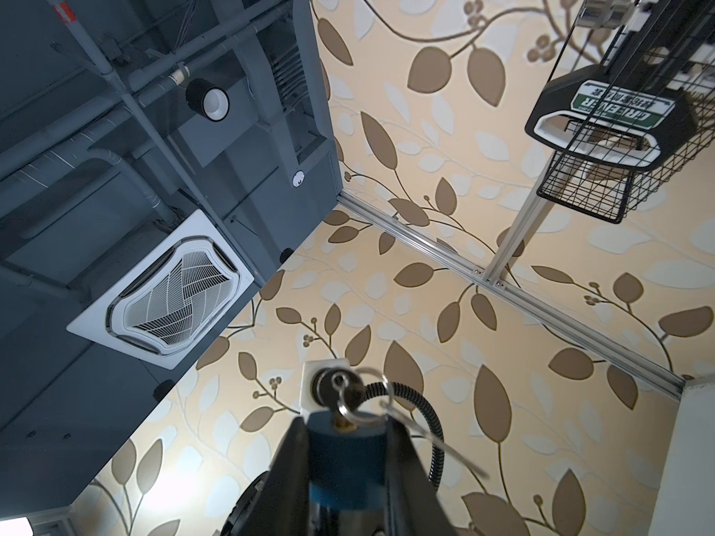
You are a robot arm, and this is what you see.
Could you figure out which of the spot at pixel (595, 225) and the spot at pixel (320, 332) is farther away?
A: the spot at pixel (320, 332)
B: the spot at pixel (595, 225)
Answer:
A
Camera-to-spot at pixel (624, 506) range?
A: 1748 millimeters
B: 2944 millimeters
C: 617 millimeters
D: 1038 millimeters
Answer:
C
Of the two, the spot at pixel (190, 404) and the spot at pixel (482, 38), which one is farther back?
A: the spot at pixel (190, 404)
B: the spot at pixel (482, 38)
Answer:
A
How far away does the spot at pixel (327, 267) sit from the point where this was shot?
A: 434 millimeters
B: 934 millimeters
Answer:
B
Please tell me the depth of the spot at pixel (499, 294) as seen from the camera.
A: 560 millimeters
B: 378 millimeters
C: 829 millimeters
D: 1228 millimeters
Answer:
C
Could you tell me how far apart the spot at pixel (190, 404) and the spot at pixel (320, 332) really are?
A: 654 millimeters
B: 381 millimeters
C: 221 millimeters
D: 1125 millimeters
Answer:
B
